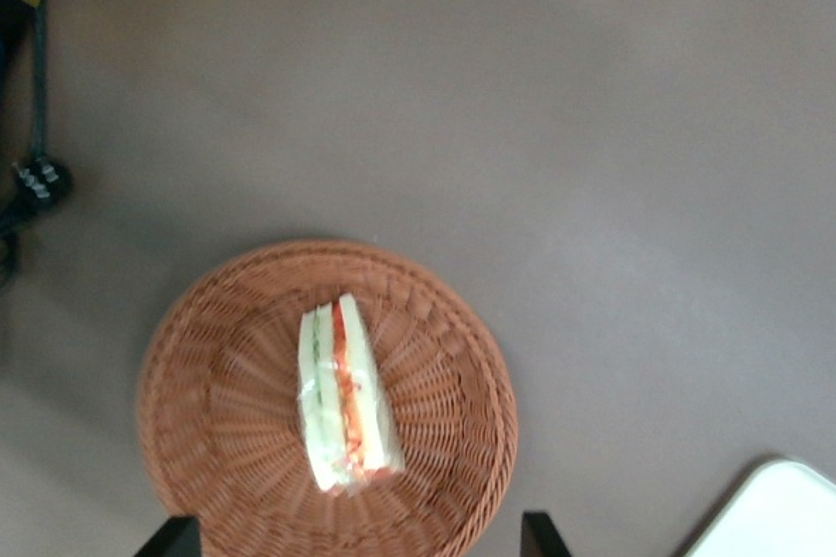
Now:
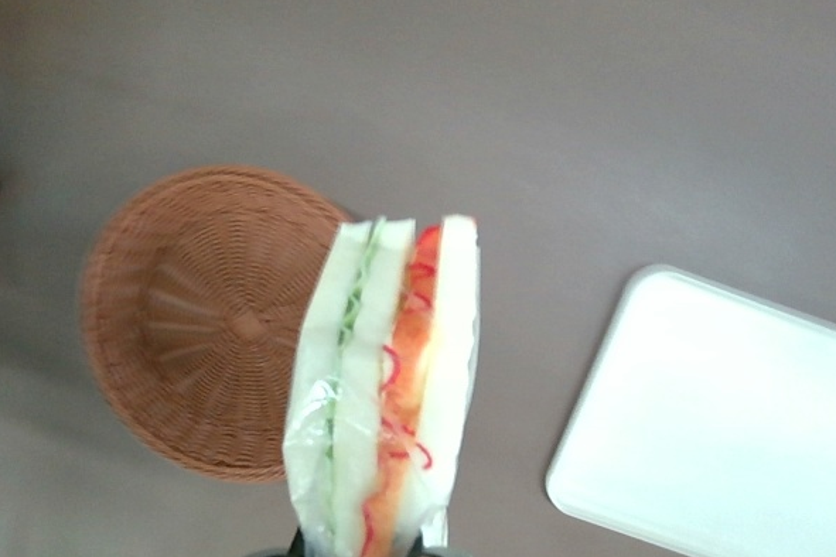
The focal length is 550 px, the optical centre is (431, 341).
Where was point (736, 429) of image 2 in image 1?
out of view
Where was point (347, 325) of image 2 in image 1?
moved
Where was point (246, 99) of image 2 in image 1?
[400, 169]
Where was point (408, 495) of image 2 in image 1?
moved
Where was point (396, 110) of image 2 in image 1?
[564, 227]
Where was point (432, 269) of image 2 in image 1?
moved
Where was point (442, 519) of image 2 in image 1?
moved
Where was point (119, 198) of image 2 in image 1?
[218, 237]
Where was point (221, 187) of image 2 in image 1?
[355, 266]
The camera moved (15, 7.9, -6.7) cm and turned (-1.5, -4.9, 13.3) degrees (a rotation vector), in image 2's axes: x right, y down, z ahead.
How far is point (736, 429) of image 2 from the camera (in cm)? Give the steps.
Same point in image 1: out of view, so can't triangulate
Depth by eye ≈ 54.2 cm
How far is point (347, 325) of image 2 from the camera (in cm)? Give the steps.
Same point in image 1: it moved, so can't triangulate
Depth by eye ≈ 14.0 cm
